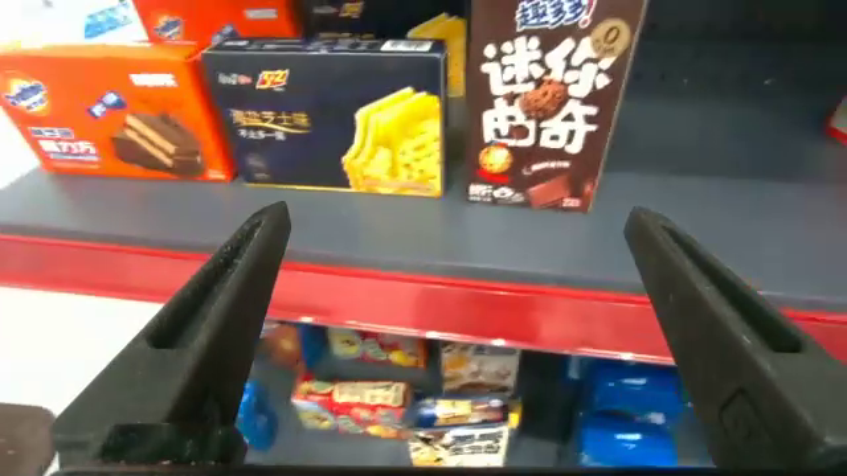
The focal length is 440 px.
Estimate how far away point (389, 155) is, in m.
0.302
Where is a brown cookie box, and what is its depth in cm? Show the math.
Location: (549, 98)
Edge pixels: (467, 96), (617, 106)
Span in the image = √((617 - 467)² + (106 - 96)²) = 150 px
Physical span ≈ 8.8 cm
Distance from the camera = focal length · physical span / span in the image = 440 · 8.8 / 150 = 25.8 cm
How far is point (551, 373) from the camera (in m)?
0.644
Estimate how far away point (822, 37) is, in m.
0.406
